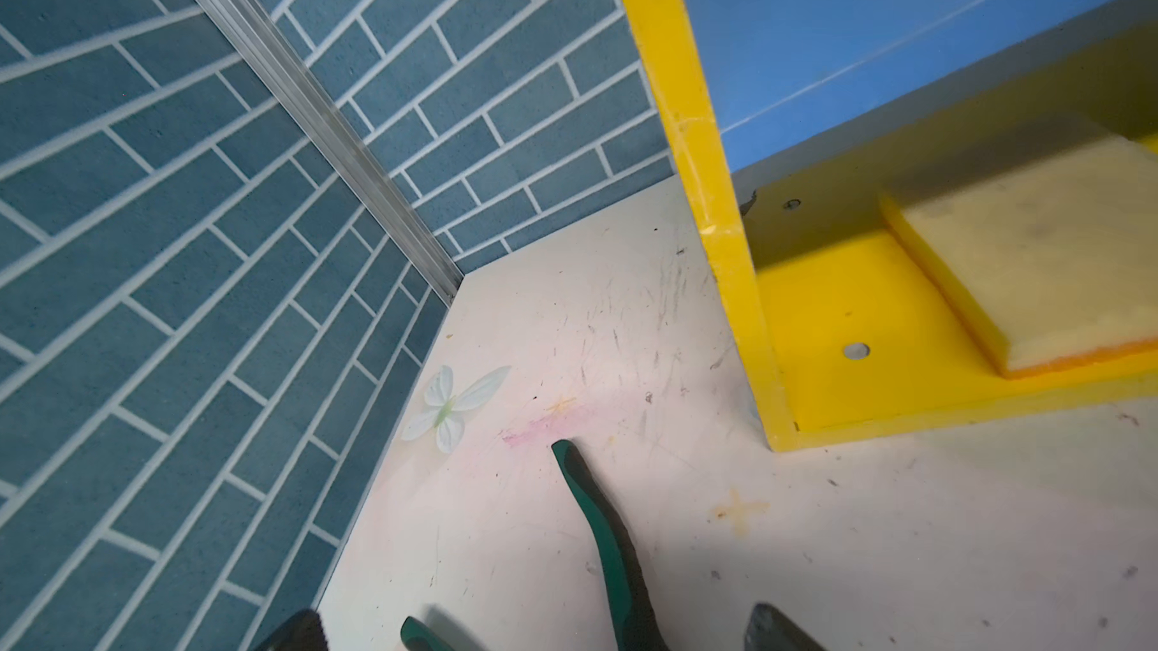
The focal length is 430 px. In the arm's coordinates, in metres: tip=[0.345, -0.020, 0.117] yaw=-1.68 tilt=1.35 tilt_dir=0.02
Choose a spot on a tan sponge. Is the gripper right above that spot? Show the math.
Tan sponge: pixel (1027, 277)
Where the gripper would land: below the picture
Offset right in the picture ~ 0.172 m
Offset up in the picture ~ 0.103 m
Picture right, in the arm's axes = (cos(yaw), sin(yaw)) = (cos(-1.68), sin(-1.68)) = (-0.109, -0.994)
Picture up, in the arm's axes = (-sin(yaw), cos(yaw)) = (0.994, -0.109)
Move = offset right * picture right + offset up * picture up = 0.172 * (-0.109, -0.994) + 0.103 * (0.994, -0.109) = (0.084, -0.182) m
Goal = tip + move = (0.345, -0.020) + (0.084, -0.182) = (0.429, -0.202) m
Distance to move = sqrt(0.084**2 + (-0.182)**2) = 0.200 m
Lined up (within 0.02 m)? 0.200 >= 0.02, so no
